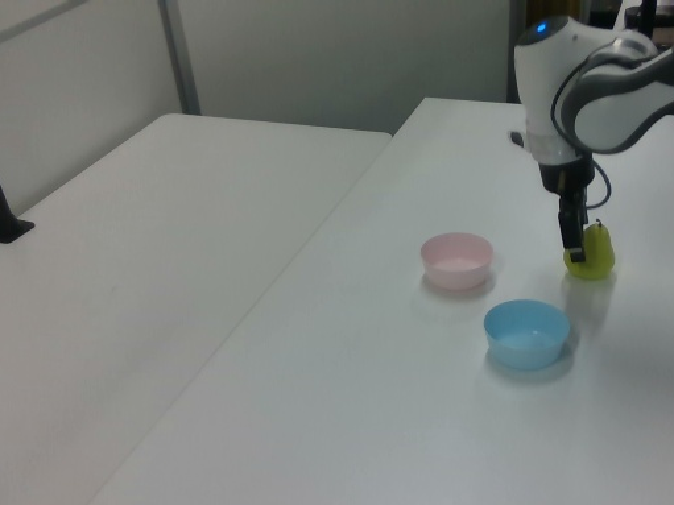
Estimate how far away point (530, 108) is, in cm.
106.8
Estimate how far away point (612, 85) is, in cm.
92.5
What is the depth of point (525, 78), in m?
1.039
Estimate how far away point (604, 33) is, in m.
1.008
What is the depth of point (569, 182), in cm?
112.8
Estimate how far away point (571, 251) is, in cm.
118.4
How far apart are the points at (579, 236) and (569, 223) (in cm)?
2.6
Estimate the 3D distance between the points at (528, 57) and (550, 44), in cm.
3.2
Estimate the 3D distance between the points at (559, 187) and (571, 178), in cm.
2.2
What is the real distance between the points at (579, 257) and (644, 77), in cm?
33.6
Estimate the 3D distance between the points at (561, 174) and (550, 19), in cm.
20.8
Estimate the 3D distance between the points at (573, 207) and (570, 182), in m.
0.041
